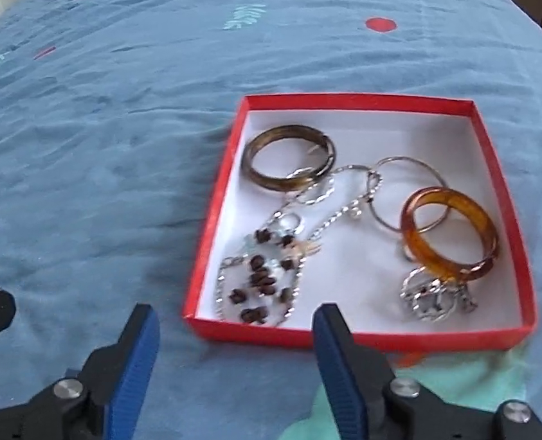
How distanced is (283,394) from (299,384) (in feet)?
0.04

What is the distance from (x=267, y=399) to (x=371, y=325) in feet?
0.25

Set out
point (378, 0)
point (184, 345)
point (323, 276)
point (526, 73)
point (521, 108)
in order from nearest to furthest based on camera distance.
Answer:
point (184, 345)
point (323, 276)
point (521, 108)
point (526, 73)
point (378, 0)

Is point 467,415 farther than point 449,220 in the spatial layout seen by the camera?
No

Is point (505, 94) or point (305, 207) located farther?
point (505, 94)

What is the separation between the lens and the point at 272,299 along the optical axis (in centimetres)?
25.0

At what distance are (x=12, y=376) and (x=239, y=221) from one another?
0.687 ft

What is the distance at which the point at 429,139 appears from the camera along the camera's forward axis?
320mm

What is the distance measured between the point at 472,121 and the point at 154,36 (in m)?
0.45

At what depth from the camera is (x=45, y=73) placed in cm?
49.7

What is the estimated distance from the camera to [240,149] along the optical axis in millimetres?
318

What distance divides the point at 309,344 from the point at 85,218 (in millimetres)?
214

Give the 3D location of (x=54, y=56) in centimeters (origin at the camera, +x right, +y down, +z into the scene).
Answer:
(-34.9, -26.8, 53.6)

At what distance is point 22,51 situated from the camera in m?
0.60

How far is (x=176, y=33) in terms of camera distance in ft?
1.69

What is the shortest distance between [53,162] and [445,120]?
0.38m

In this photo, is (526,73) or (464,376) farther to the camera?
(526,73)

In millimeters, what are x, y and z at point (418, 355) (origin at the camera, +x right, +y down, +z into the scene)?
(87, 78, 209)

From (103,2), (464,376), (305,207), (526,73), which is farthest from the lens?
(103,2)

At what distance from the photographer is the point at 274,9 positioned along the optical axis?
1.778ft

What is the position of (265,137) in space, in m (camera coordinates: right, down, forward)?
(-0.004, -0.072, 0.338)

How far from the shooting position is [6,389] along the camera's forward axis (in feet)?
0.72

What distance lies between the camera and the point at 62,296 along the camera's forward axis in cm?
26.4
